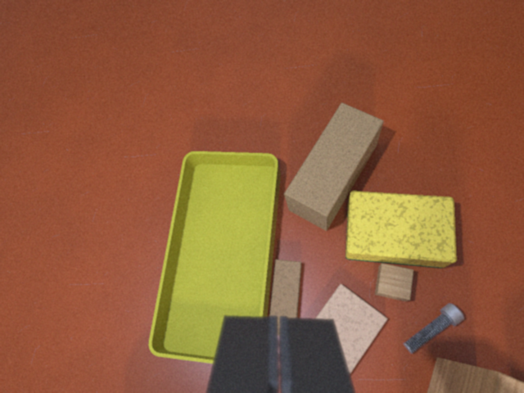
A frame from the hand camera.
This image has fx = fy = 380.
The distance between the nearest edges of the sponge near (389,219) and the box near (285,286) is 47 millimetres.
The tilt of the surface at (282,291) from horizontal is 0°.
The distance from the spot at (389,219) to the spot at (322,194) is 69 millimetres.
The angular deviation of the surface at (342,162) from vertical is 90°.
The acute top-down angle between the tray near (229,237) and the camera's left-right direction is 84°.
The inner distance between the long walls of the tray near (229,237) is 104 millimetres.
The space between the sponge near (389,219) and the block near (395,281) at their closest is 4 millimetres.
